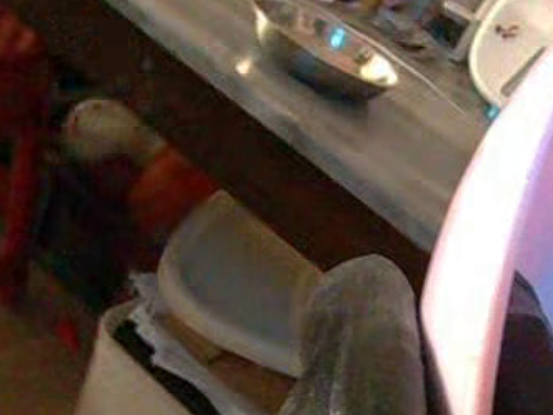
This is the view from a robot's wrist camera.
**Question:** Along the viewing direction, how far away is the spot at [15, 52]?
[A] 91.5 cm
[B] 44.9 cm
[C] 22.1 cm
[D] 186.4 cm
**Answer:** A

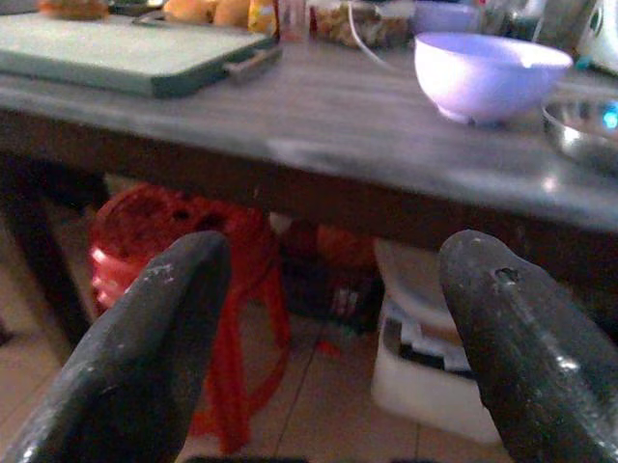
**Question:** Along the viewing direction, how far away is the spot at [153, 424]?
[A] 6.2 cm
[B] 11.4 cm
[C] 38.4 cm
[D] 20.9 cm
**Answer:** A

